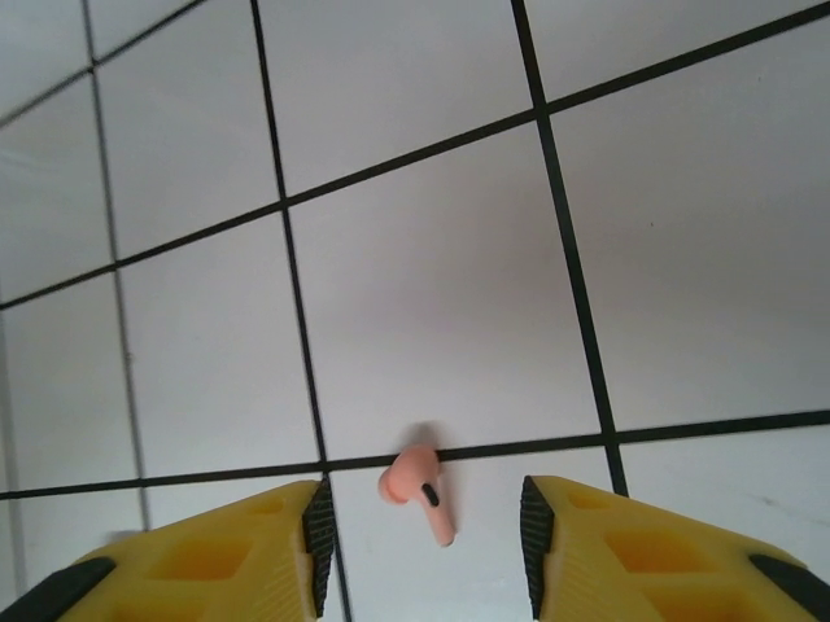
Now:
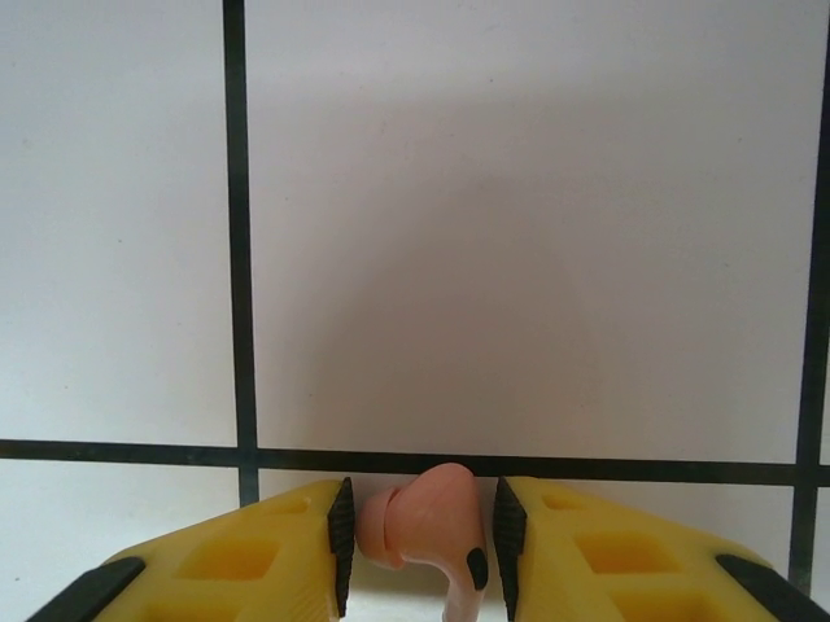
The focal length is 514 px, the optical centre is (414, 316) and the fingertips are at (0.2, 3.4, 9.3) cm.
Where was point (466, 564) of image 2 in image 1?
[422, 491]
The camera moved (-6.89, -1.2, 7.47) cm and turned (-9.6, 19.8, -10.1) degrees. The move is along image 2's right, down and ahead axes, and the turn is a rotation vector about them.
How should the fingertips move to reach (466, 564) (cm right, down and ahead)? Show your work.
Match in image 1: (422, 491)
Lens distortion: small
With the camera's turn undone = (422, 491) rotated by (9.6, -19.8, 10.1) degrees = (217, 390)
Parallax in x = 217 - 466 = -249 px
Pixels from centre = 217 - 414 = -197 px
Depth = (focal length * move right - pixels from centre * move ahead) / parallax = (514 * (-6.89) - (-197) * 7.47) / (-249) = (-3541.46 - (-1471.59)) / (-249) = -2069.87 / (-249) = 8.3 cm
Right of the camera = (x - centre x) * depth / focal length = (466 - 414) * 8.3 / 514 = 0.8 cm
Down from the camera = (y - centre y) * depth / focal length = (564 - 316) * 8.3 / 514 = 4.0 cm
From the fingertips = (right, down, depth) - fingertips = (0.8, 4.0, 8.3) - (0.2, 3.4, 9.3) = (0.6, 0.6, -1.0) cm
Between the fingers? yes
